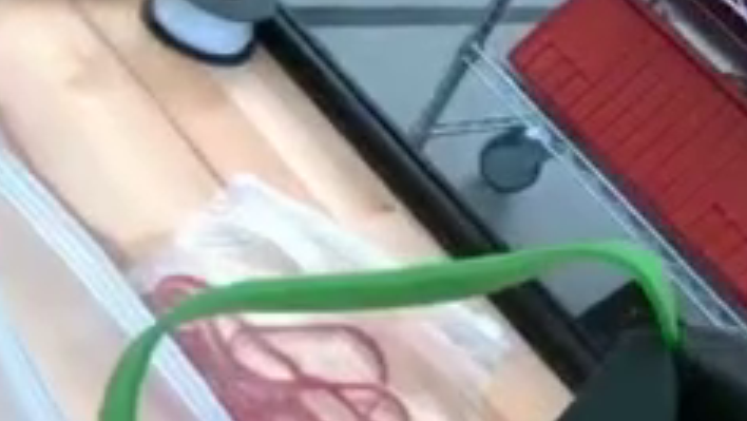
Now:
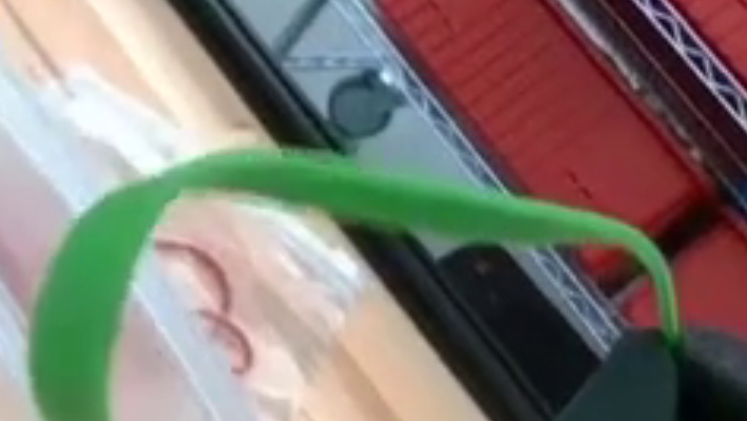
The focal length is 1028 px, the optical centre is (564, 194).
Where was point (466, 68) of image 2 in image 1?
[605, 116]
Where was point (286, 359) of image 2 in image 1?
[439, 420]
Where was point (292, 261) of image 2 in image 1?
[441, 329]
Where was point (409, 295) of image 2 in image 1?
[549, 349]
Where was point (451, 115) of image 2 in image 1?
[594, 163]
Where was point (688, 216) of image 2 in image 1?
out of view
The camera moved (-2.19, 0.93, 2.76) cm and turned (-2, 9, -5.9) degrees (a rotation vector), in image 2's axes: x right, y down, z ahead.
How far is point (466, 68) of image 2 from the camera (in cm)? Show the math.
Match in image 1: (605, 116)
Lens distortion: small
With the camera's turn undone = (605, 116) rotated by (2, -9, 5.9) degrees = (453, 76)
Parallax in x = 453 − 466 = -13 px
Pixels from centre = 453 − 564 = -111 px
Depth = (focal length × move right − pixels from centre × move ahead) ÷ parallax = (1028 × (-2.19) − (-111) × 2.76) ÷ (-13) = (-2251.32 − (-306.36)) ÷ (-13) = -1944.96 ÷ (-13) = 149.6 cm
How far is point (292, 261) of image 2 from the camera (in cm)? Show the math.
Match in image 1: (441, 329)
Lens distortion: small
With the camera's turn undone = (441, 329) rotated by (2, -9, 5.9) degrees = (262, 274)
Parallax in x = 262 − 292 = -30 px
Pixels from centre = 262 − 564 = -302 px
Depth = (focal length × move right − pixels from centre × move ahead) ÷ parallax = (1028 × (-2.19) − (-302) × 2.76) ÷ (-30) = (-2251.32 − (-833.52)) ÷ (-30) = -1417.8 ÷ (-30) = 47.3 cm
